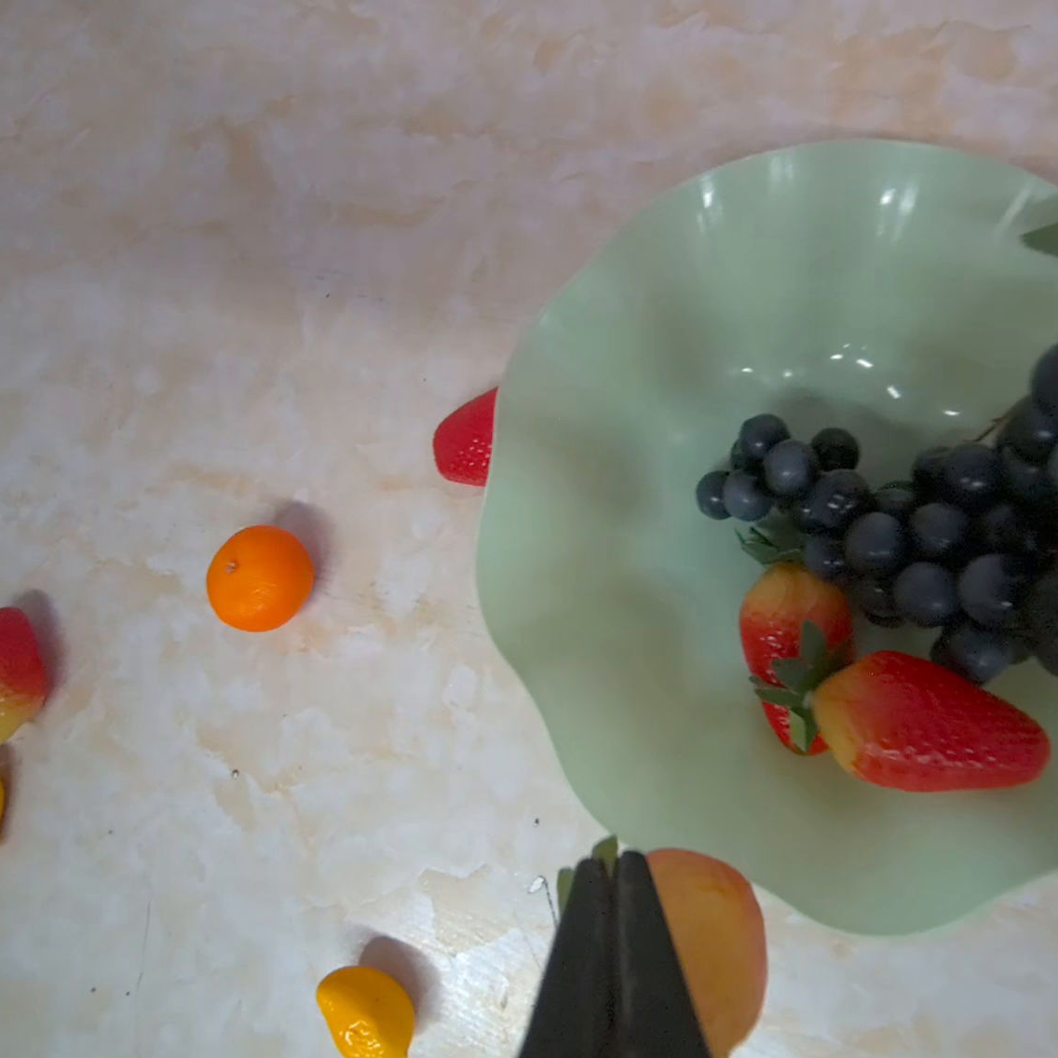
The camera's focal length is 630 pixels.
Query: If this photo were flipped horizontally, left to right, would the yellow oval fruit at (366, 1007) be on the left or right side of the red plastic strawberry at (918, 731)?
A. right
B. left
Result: A. right
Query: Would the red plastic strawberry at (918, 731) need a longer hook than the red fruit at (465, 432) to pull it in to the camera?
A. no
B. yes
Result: A. no
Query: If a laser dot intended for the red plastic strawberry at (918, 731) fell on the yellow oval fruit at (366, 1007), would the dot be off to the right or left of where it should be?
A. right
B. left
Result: B. left
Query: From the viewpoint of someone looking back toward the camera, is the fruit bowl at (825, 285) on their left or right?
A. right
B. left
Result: B. left
